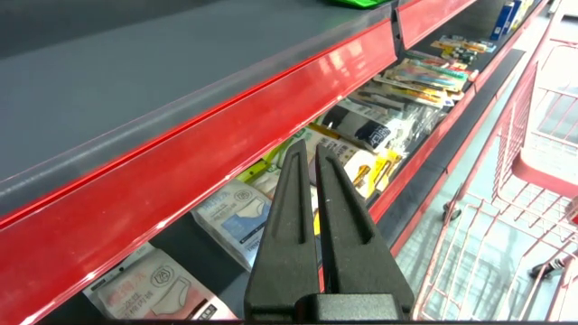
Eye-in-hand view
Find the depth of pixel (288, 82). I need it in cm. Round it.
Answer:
20
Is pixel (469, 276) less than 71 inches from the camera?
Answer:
Yes
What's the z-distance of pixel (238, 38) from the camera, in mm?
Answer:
231
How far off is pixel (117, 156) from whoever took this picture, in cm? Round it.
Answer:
13
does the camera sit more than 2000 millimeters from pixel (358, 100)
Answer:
No
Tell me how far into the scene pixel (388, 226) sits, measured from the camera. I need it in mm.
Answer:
1004
